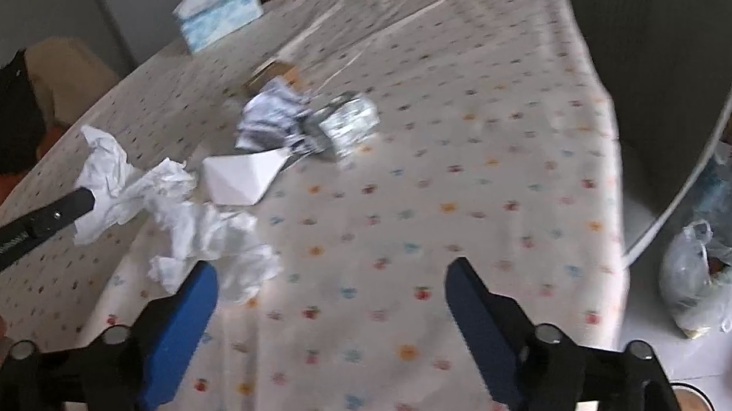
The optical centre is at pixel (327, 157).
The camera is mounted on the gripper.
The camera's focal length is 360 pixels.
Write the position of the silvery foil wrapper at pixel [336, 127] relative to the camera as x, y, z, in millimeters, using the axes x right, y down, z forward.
(5, -26, 243)
